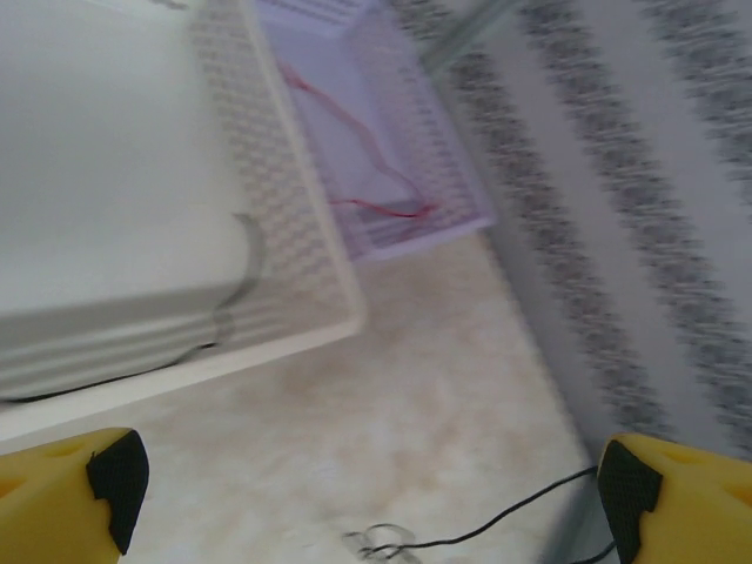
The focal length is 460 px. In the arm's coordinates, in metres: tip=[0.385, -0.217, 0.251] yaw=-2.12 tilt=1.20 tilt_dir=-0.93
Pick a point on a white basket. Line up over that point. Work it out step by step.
White basket: at (307, 304)
Spot straight below the gripper: (53, 534)
Offset right in the picture ≈ 0.113 m
Offset up in the picture ≈ 0.166 m
Picture right, in the arm's axes = (cos(yaw), sin(yaw)) = (cos(-2.12), sin(-2.12)) = (-0.522, -0.853)
Picture up, in the arm's axes = (-sin(yaw), cos(yaw)) = (0.853, -0.522)
Move = offset right × picture right + offset up × picture up = 0.113 × (-0.522, -0.853) + 0.166 × (0.853, -0.522) = (0.083, -0.183) m
Target = tip + move = (0.385, -0.217) + (0.083, -0.183) = (0.468, -0.400) m
Length of the move = √(0.083² + (-0.183)²) = 0.201 m
Lined up already (within 0.02 m)? 0.201 ≥ 0.02, so no
